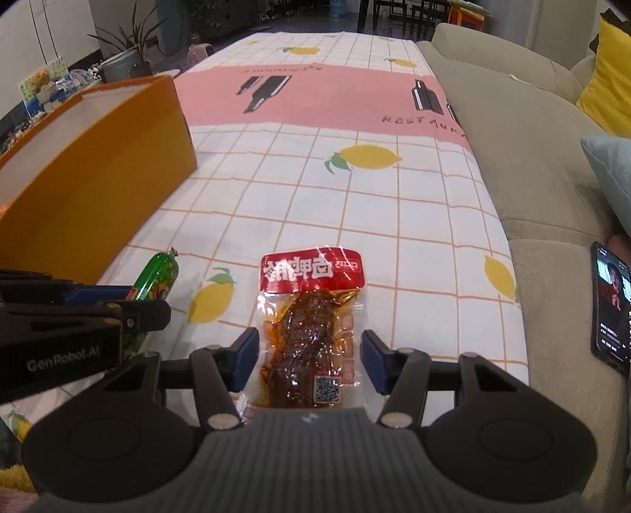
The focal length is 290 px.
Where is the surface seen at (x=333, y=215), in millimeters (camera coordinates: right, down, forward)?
(19, -44, 254)

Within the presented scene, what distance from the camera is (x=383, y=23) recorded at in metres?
2.897

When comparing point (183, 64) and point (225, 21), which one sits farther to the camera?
point (225, 21)

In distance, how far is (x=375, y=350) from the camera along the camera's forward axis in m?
0.112

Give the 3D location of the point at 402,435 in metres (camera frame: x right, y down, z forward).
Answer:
(0.018, 0.034, 0.050)

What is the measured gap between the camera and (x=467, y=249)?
0.748ft

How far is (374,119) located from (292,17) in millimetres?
4533

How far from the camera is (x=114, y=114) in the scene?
0.585 feet

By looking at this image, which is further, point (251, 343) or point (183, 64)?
point (183, 64)

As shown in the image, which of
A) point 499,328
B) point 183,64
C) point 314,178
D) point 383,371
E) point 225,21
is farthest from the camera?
point 225,21

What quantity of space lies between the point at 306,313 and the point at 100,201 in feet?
0.647

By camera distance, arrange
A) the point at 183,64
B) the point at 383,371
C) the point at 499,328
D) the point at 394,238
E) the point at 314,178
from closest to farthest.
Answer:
the point at 383,371, the point at 499,328, the point at 394,238, the point at 314,178, the point at 183,64

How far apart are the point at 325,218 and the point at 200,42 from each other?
3.176 metres

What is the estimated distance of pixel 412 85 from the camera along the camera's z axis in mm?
441

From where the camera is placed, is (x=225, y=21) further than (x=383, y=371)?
Yes

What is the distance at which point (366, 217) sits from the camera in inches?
9.92

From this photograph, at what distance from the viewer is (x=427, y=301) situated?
20.3cm

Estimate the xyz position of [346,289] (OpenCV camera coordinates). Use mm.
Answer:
(19, 13, 163)

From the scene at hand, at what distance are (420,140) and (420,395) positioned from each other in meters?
0.335

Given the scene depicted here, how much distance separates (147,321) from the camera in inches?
5.68

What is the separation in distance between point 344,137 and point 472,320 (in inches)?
9.84

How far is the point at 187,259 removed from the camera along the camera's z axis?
233mm
